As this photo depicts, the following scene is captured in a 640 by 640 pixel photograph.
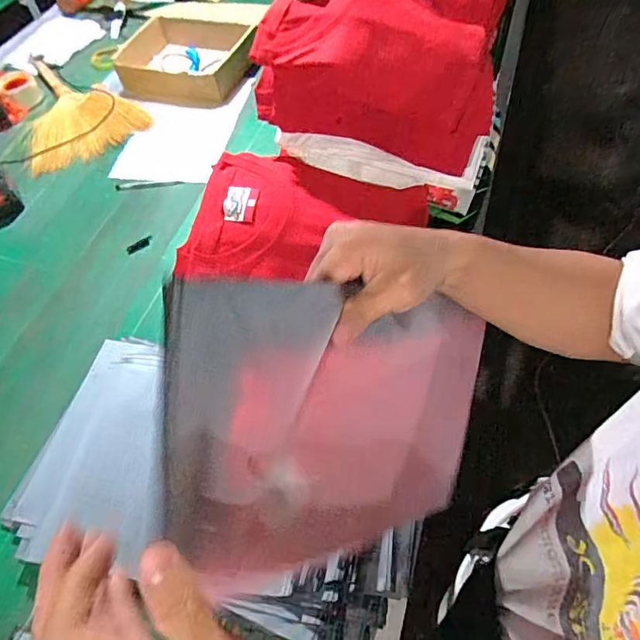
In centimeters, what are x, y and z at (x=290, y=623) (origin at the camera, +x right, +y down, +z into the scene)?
(-2.7, 28.5, 44.9)

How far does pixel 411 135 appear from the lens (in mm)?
632

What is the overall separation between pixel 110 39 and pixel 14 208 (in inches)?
24.00

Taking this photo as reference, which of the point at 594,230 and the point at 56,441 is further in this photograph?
the point at 594,230

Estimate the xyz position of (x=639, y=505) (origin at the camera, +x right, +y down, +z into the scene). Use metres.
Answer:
(0.201, 0.117, 0.301)

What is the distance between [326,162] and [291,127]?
63 mm

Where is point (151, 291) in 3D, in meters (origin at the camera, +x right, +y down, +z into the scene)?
(-0.270, -0.045, 0.766)

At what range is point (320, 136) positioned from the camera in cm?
62.2

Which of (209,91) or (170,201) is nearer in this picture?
(170,201)

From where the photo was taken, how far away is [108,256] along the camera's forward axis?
0.830 m

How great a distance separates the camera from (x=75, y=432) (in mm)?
621

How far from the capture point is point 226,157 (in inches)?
24.96

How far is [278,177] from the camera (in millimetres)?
612

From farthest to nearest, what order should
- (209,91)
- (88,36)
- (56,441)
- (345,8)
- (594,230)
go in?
1. (594,230)
2. (88,36)
3. (209,91)
4. (56,441)
5. (345,8)

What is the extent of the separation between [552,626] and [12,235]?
978 mm

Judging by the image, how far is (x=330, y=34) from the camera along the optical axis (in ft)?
1.800

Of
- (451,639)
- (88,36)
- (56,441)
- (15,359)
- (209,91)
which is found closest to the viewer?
(451,639)

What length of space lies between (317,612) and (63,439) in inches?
15.36

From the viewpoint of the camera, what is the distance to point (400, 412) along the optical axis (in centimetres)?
39.0

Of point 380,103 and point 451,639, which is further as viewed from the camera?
point 380,103

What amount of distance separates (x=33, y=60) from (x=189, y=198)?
0.639m

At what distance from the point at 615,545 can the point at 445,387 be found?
0.168m

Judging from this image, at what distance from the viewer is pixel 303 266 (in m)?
0.560
